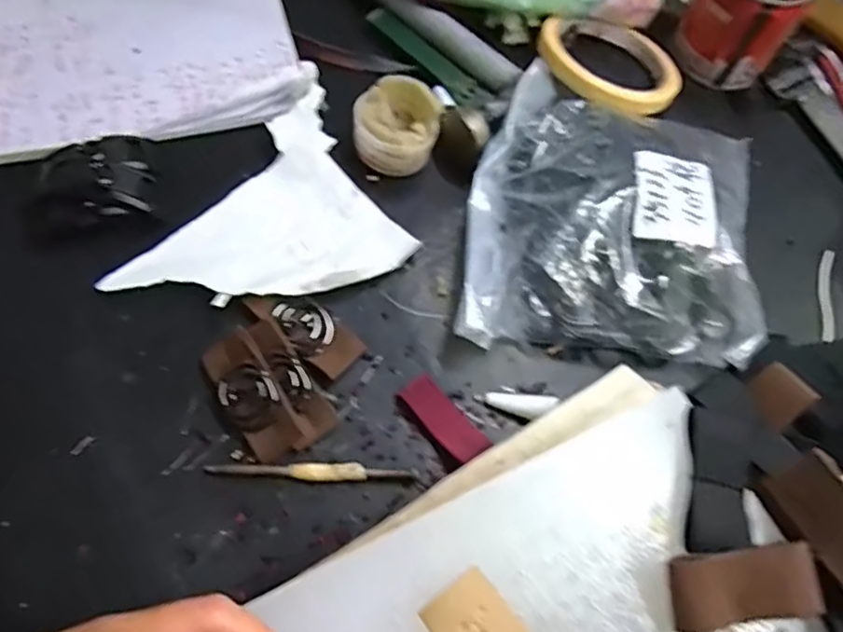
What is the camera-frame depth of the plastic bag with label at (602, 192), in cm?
34.2
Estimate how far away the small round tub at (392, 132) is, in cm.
36.0
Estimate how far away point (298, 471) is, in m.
0.29
